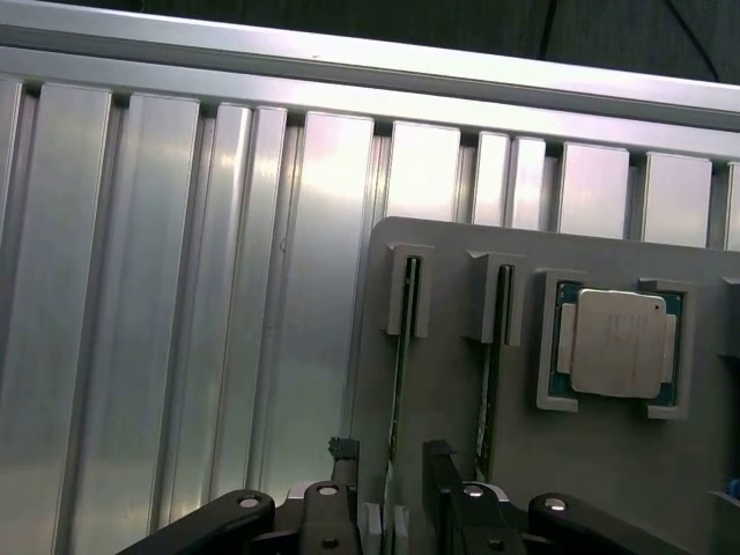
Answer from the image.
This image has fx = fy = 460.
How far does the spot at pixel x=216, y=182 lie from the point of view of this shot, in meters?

Its depth is about 0.203 meters.

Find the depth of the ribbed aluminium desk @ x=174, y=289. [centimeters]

20.0 centimeters from the camera.

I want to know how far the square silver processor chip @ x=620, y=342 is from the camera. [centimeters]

It's 18.5 centimeters away.

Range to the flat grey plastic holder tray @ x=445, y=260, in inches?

Maybe 7.8 inches.

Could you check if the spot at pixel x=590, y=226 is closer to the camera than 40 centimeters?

yes

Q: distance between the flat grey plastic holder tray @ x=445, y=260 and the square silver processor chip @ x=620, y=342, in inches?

About 3.1 inches apart.

